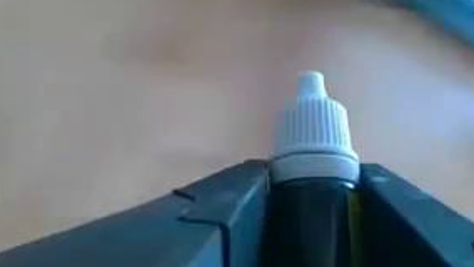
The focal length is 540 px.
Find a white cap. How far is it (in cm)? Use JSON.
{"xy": [314, 154], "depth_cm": 9.9}
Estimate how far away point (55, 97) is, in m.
0.238
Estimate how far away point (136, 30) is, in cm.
27.4
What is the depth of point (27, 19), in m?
0.248
